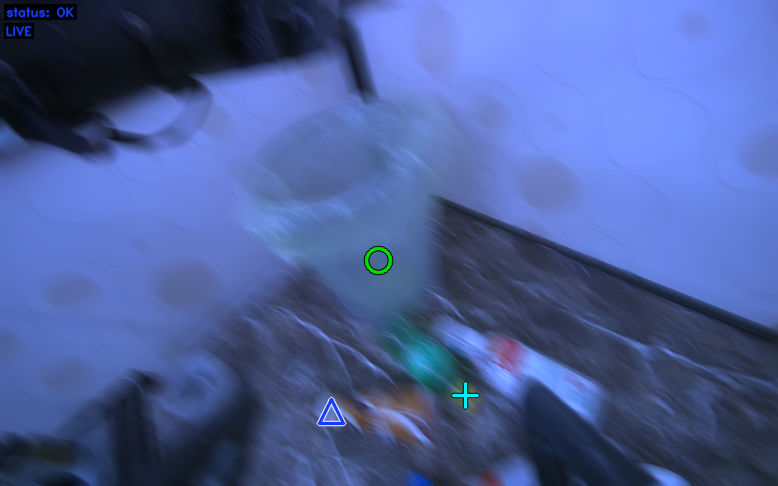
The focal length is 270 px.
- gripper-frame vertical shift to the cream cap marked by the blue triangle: 29.4 centimeters down
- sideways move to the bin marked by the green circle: 1.5 centimeters to the left
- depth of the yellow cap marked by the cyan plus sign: 35.5 centimeters
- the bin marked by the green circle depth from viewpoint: 38.6 centimeters
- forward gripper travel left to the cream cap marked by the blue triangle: 18.7 centimeters
